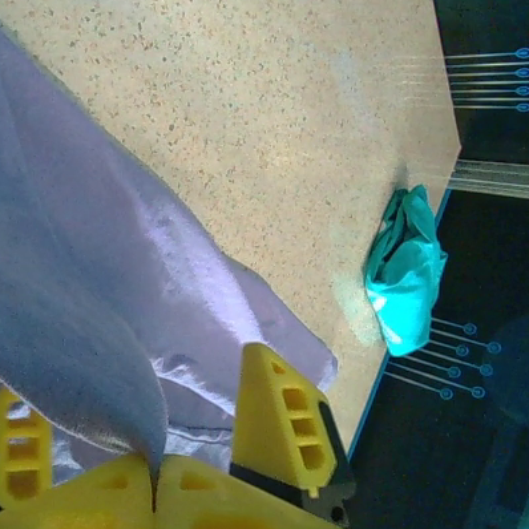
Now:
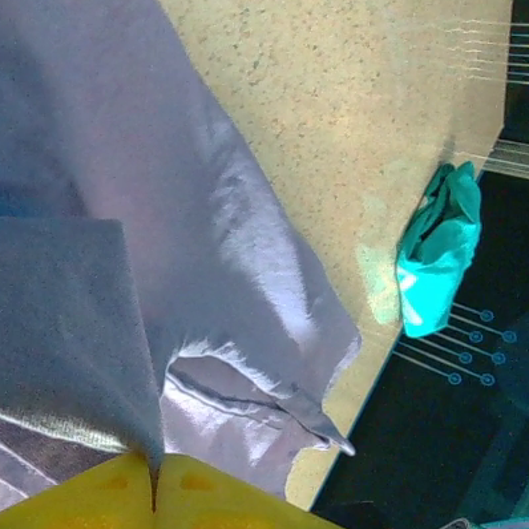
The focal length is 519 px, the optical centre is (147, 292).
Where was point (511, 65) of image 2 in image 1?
[454, 93]
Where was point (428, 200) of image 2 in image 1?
[387, 223]
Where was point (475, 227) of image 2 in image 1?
[432, 246]
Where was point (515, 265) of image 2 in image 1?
[491, 277]
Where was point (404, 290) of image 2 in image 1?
[378, 311]
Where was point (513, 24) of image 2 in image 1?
[447, 57]
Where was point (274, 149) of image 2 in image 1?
[204, 196]
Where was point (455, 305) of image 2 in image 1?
[436, 321]
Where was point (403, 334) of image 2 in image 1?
[389, 353]
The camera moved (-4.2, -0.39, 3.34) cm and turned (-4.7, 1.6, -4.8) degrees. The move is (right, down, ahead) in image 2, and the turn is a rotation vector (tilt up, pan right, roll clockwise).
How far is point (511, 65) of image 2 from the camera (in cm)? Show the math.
Match in image 1: (454, 93)
Lens distortion: small
With the camera's turn undone = (454, 93) rotated by (4.7, -1.6, 4.8) degrees = (462, 73)
Parallax in x = 462 - 511 = -49 px
Pixels from centre = 462 - 147 = 315 px
Depth = (focal length * move right - pixels from centre * move ahead) / parallax = (519 * (-4.2) - 315 * 3.34) / (-49) = (-2179.8 - 1052.1) / (-49) = -3231.9 / (-49) = 66.0 cm
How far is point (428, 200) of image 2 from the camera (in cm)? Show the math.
Match in image 1: (387, 223)
Lens distortion: small
With the camera's turn undone = (387, 223) rotated by (4.7, -1.6, 4.8) degrees = (379, 200)
Parallax in x = 379 - 428 = -49 px
Pixels from centre = 379 - 147 = 232 px
Depth = (focal length * move right - pixels from centre * move ahead) / parallax = (519 * (-4.2) - 232 * 3.34) / (-49) = (-2179.8 - 774.88) / (-49) = -2954.68 / (-49) = 60.3 cm
